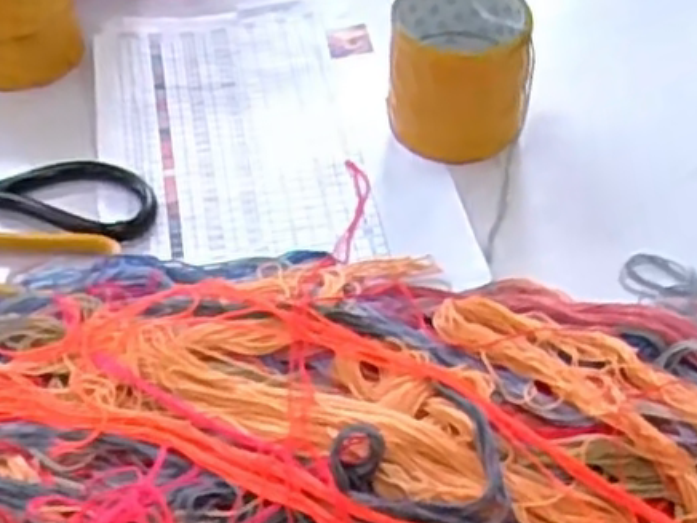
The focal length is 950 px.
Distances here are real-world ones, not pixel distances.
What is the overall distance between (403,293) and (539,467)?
124mm

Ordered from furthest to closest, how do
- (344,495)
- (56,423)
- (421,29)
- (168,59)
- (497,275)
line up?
(168,59), (421,29), (497,275), (56,423), (344,495)

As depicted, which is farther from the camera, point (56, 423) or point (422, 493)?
point (56, 423)

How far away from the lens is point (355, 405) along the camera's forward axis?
43.2 cm

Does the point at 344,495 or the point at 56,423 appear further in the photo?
the point at 56,423

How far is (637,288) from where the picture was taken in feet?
1.707

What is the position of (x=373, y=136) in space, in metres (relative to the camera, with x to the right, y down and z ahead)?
(0.016, -0.079, 0.612)

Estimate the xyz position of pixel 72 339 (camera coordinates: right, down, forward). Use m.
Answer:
(-0.134, 0.039, 0.474)

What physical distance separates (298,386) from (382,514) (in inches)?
3.11

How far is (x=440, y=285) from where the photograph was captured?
509mm

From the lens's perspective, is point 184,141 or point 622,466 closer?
point 622,466

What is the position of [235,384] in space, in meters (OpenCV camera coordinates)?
(-0.052, 0.057, 0.445)

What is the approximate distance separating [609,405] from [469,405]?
65 millimetres

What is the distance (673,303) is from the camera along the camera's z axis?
1.648ft

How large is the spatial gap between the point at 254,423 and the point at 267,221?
0.546ft

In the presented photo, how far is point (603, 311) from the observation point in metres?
0.487

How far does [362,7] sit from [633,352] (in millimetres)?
363

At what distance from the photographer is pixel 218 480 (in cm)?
41.0

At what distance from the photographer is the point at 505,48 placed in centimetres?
55.3

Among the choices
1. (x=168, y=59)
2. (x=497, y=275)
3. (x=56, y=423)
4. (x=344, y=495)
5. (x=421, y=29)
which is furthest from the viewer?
(x=168, y=59)

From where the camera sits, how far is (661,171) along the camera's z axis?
25.39 inches

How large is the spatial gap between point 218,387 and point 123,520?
0.076 m

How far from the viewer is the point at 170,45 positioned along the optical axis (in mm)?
688
